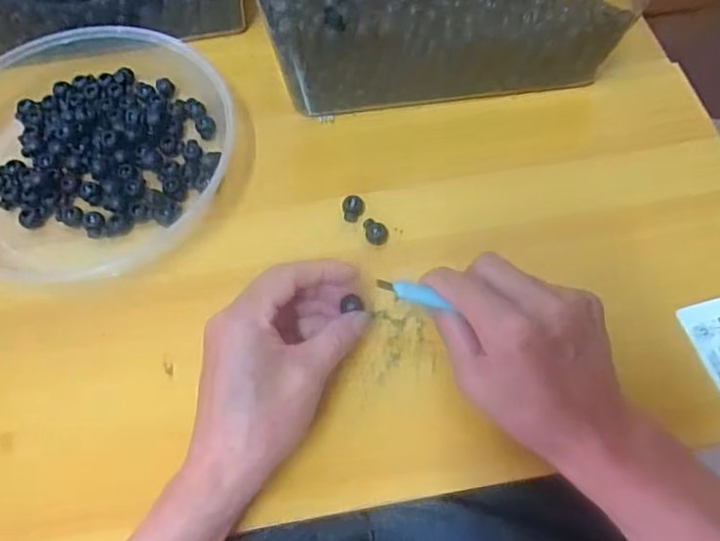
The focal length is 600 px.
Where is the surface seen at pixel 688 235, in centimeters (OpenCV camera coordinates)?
(23.0, -2.5, 43.0)

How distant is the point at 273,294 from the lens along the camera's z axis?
33.5 centimetres

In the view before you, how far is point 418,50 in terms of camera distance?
43.5 cm

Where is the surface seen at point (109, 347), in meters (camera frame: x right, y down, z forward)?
(-0.167, 0.051, 0.400)

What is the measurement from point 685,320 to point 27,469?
43.0 centimetres

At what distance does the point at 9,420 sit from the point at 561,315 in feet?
1.113

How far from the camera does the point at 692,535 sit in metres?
0.306

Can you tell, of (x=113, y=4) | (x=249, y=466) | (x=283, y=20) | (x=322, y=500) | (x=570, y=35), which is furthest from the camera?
(x=113, y=4)

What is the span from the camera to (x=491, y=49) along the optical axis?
17.69 inches

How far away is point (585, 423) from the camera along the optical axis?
323 millimetres

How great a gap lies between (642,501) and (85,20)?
52.8cm

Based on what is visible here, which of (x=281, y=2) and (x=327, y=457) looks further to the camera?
(x=281, y=2)

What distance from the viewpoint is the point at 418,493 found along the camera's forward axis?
367mm

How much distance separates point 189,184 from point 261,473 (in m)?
0.232

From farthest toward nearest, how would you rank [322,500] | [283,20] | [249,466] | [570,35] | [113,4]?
[113,4], [570,35], [283,20], [322,500], [249,466]

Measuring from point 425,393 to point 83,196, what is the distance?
289mm

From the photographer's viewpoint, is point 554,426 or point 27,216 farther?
point 27,216

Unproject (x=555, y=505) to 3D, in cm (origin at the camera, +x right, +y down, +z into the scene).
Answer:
(12.2, 14.6, 38.3)

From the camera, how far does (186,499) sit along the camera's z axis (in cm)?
30.5

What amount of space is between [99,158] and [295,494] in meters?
0.290

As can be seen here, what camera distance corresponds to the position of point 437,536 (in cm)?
38.3

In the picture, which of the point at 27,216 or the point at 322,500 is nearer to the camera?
the point at 322,500

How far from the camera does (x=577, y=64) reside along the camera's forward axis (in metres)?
0.467
